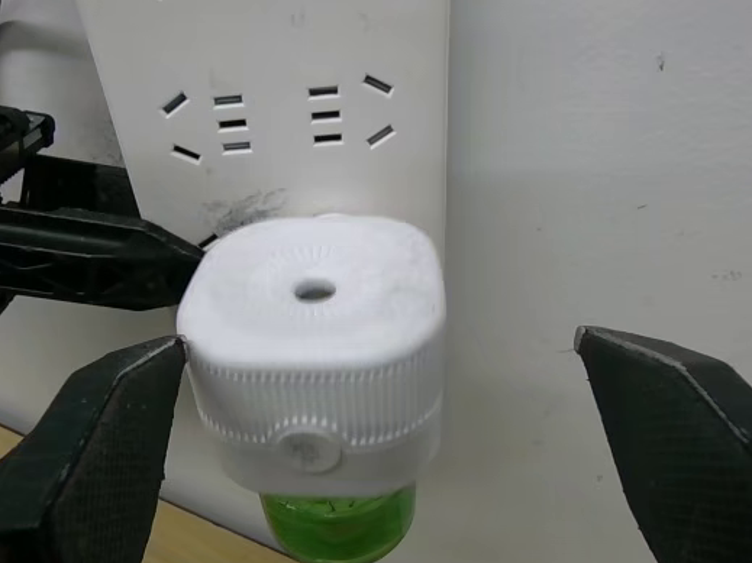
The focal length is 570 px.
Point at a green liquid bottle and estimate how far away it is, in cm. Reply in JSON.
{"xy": [339, 526], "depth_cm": 14.0}
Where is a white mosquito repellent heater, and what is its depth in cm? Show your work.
Position in the image: (315, 327)
Edges: (194, 392), (442, 392)
Size in the image = 442 − 194 = 248 px
Actual size ≈ 4.9 cm
Distance = focal length × actual size ÷ size in the image = 570 × 4.9 ÷ 248 = 11.3 cm
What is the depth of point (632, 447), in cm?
8.7
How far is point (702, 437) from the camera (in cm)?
7.0
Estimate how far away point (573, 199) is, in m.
0.18
